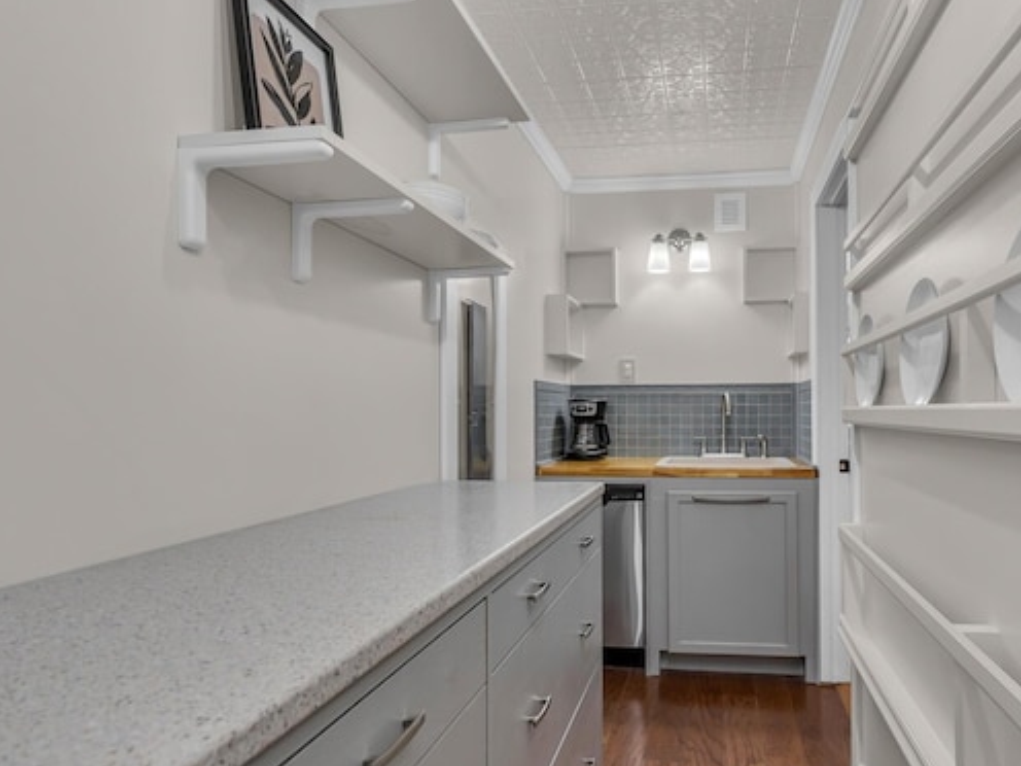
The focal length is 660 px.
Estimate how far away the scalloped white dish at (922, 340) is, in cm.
124.7
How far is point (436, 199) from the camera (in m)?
1.53
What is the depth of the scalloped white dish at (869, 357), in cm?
161.5
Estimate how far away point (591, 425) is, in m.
3.54
